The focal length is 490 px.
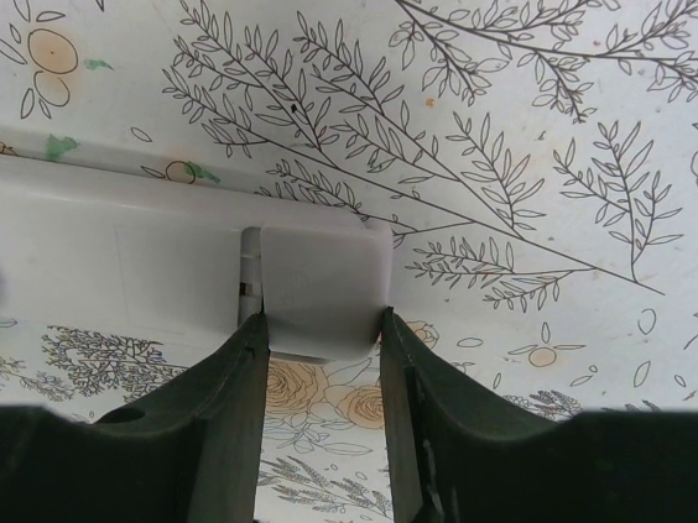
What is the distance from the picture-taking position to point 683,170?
0.127 m

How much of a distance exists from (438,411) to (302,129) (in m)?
0.082

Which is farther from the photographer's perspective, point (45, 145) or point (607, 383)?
point (607, 383)

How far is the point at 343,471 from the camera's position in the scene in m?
0.217

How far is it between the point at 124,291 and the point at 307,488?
0.462ft

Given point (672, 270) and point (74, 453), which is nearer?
point (74, 453)

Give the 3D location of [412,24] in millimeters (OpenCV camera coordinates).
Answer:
(15, -54, 112)

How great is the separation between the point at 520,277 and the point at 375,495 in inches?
5.34

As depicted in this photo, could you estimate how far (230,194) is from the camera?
0.442 feet

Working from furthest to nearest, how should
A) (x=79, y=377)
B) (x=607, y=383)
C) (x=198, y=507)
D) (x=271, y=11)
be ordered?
(x=79, y=377), (x=607, y=383), (x=271, y=11), (x=198, y=507)

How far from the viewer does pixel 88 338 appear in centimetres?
18.0

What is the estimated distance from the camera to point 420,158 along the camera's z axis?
0.130 meters

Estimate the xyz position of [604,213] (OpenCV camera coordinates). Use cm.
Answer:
(7.0, -1.3, 13.5)

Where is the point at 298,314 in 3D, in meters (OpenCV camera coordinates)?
(-0.015, 0.015, 0.141)

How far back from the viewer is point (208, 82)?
0.122 meters

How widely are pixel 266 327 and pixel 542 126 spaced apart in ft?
0.290

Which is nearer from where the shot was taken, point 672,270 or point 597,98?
point 597,98

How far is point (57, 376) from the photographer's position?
7.67 inches

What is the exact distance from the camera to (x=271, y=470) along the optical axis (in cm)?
22.2

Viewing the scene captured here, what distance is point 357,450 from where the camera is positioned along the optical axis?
0.680 ft

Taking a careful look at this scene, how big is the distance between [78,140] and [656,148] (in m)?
0.154

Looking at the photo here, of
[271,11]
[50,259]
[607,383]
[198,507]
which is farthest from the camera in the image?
[607,383]

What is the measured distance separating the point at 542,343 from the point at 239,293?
10.1 centimetres
